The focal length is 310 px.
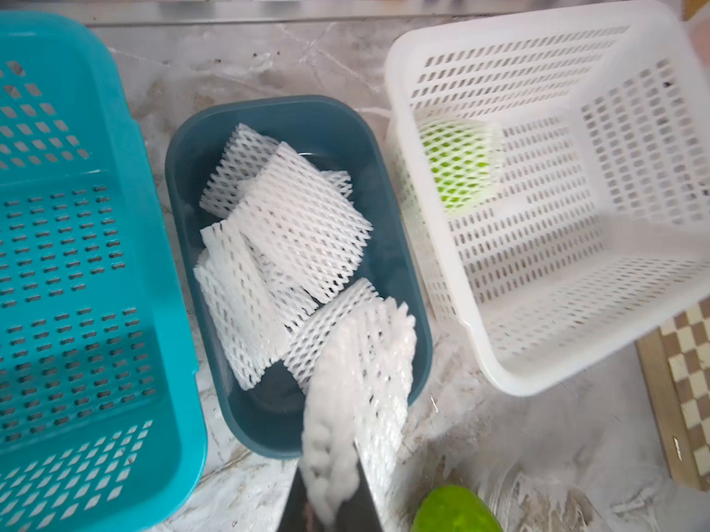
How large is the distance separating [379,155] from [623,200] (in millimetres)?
333

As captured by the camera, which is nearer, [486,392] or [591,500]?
[486,392]

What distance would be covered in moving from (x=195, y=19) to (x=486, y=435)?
497 mm

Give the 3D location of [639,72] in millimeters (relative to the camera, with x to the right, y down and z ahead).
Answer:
(305, -195, 363)

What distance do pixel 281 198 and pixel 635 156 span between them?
41.5 centimetres

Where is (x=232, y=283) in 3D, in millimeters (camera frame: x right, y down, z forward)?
(-83, 11, 205)

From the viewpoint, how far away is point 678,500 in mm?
402

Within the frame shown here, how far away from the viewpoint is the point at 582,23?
1.004 ft

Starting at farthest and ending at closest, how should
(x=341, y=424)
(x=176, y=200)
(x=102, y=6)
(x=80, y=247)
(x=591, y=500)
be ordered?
(x=591, y=500), (x=102, y=6), (x=80, y=247), (x=176, y=200), (x=341, y=424)

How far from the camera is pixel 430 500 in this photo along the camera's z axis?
27.2 centimetres

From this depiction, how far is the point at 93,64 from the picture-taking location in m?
0.169

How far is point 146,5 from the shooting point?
0.290 m

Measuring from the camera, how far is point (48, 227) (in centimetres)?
23.0

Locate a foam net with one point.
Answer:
(356, 378)

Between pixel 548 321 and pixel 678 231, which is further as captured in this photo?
pixel 678 231

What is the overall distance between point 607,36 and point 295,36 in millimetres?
320

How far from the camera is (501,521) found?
0.324 meters

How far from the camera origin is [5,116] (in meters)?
0.190
